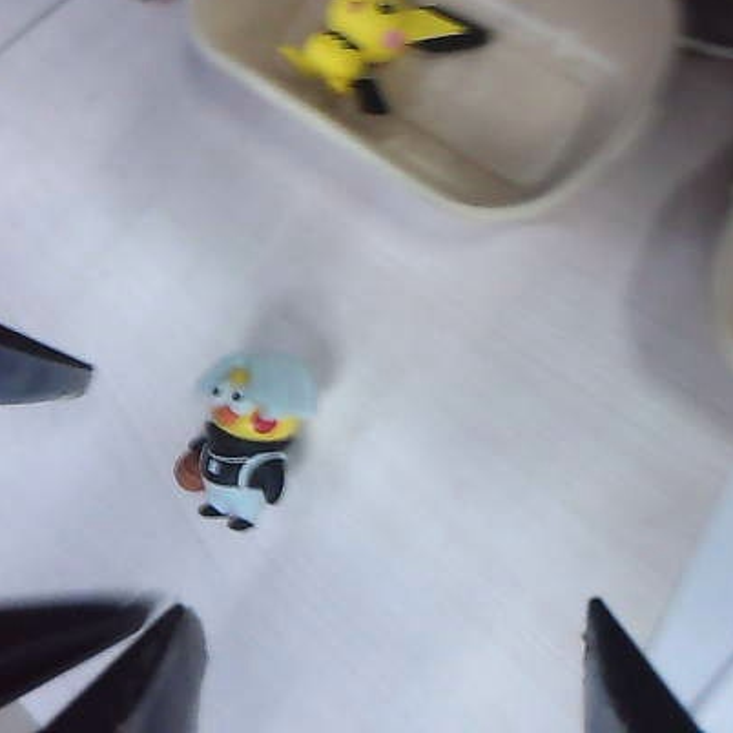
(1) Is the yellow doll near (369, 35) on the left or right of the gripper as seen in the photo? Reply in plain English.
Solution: It's left for the yellow doll near (369, 35).
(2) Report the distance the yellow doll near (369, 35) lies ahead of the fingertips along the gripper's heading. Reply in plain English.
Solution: Around 11.4 inches forward.
